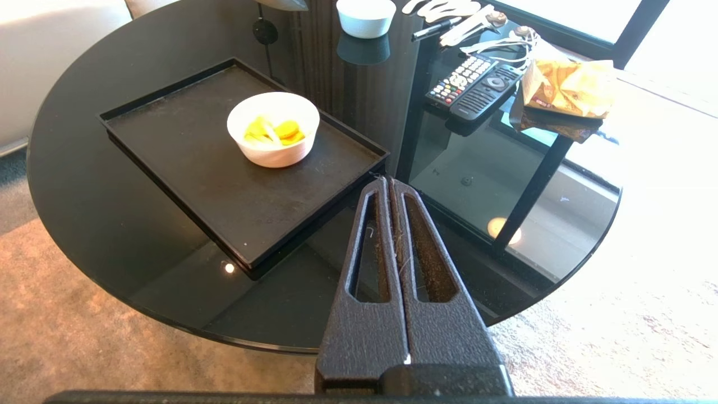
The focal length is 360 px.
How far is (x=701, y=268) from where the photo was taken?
964 mm

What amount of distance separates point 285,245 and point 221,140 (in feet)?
0.666

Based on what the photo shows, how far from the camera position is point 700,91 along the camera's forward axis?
149.2 cm

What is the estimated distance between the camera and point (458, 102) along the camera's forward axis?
58.4 centimetres

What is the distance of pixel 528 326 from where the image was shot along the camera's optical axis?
832 millimetres

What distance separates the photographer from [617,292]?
0.902 meters

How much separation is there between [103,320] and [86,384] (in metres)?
0.127

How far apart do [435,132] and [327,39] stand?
334 mm

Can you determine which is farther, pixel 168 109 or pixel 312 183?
pixel 168 109

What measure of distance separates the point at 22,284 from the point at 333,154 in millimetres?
847

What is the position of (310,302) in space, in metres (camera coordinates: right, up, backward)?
(-0.052, -0.103, -0.376)

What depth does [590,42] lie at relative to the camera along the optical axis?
159.5 centimetres

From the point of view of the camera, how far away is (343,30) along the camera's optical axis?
759 mm

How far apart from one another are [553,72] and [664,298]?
27.66 inches

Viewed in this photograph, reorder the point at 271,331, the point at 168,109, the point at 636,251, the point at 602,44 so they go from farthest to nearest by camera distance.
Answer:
the point at 602,44 → the point at 636,251 → the point at 168,109 → the point at 271,331

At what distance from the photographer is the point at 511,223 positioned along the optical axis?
451 mm

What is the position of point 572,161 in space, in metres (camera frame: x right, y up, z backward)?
(0.315, 0.062, -0.533)

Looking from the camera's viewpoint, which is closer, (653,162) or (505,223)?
(505,223)

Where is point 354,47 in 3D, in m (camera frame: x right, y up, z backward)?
(-0.011, 0.308, -0.713)

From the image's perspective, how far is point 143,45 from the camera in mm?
683

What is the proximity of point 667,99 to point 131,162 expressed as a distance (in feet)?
6.122

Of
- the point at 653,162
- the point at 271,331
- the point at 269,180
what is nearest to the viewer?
the point at 271,331

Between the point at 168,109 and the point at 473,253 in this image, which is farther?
the point at 168,109
